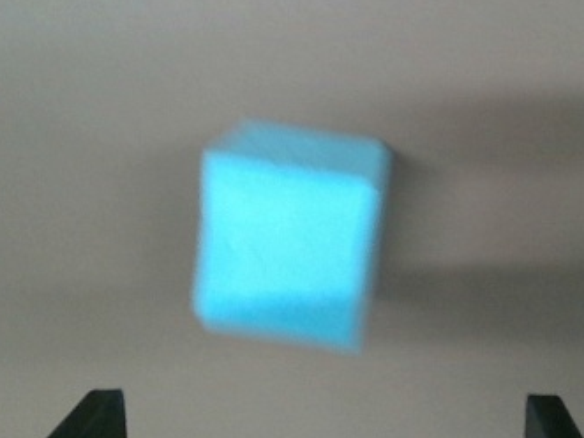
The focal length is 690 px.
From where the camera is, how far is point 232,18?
28.1 centimetres

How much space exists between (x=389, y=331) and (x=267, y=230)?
0.097m

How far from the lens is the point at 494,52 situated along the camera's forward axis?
0.262 m

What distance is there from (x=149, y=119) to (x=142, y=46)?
0.102ft

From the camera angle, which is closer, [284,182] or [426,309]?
[284,182]

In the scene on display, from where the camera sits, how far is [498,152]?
0.899 feet

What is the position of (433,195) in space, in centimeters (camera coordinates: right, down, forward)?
(6.0, -1.0, 28.6)

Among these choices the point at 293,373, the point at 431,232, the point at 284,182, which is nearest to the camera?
the point at 284,182

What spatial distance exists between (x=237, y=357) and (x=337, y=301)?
0.101 metres

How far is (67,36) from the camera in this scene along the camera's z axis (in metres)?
0.297

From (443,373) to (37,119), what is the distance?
0.700ft

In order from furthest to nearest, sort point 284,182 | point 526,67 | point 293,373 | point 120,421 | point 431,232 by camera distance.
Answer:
point 293,373 > point 431,232 > point 526,67 > point 284,182 > point 120,421

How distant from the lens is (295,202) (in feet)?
0.780

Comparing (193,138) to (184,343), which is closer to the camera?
(193,138)

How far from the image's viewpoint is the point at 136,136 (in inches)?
12.02

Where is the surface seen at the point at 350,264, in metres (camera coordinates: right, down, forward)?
(0.021, 0.015, 0.240)

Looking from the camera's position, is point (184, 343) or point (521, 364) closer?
point (521, 364)

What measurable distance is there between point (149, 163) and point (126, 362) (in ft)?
0.329

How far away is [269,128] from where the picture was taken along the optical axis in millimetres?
292

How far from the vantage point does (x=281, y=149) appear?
0.877 feet

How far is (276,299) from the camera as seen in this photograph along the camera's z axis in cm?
25.0

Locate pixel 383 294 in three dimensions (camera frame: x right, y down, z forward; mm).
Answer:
(41, 33, 305)

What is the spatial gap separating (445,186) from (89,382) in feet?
0.648
